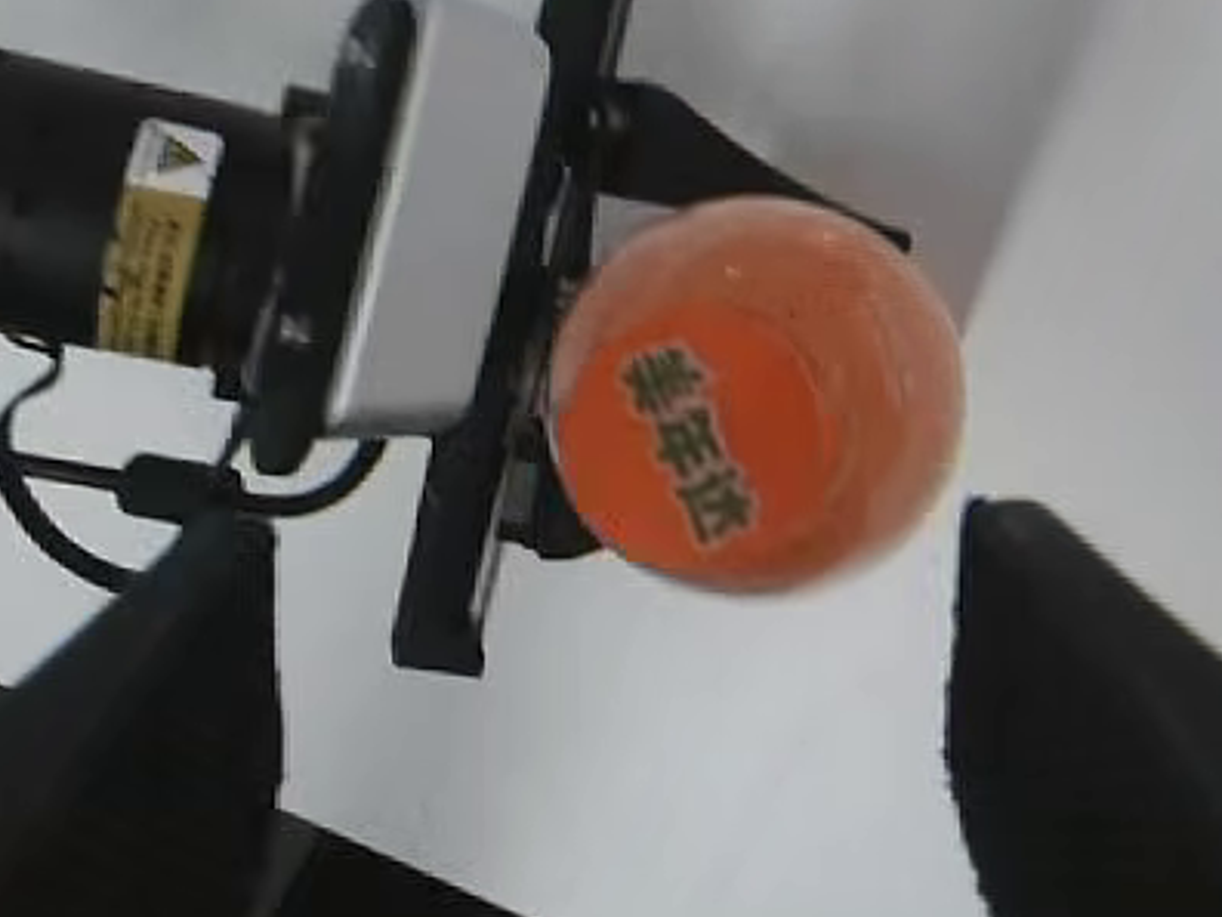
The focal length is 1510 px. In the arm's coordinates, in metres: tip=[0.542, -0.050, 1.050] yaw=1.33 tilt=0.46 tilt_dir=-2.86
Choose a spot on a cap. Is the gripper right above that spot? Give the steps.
Cap: pixel (723, 415)
Going straight down, the gripper lands at: (702, 535)
Error right in the image ≈ 0.002 m
Error up in the image ≈ 0.013 m
Image right, in the arm's axes = (cos(yaw), sin(yaw)) = (cos(1.33), sin(1.33)) = (0.238, 0.971)
Image up, in the arm's axes = (-sin(yaw), cos(yaw)) = (-0.971, 0.238)
Move = error right · image right + error up · image up = 0.002 · (0.238, 0.971) + 0.013 · (-0.971, 0.238) = (-0.012, 0.005) m
New position = tip + move = (0.542, -0.050) + (-0.012, 0.005) = (0.530, -0.045) m
Length of the move = √((-0.012)² + 0.005²) = 0.013 m
Lined up (within 0.02 m)? 0.013 < 0.02, so yes
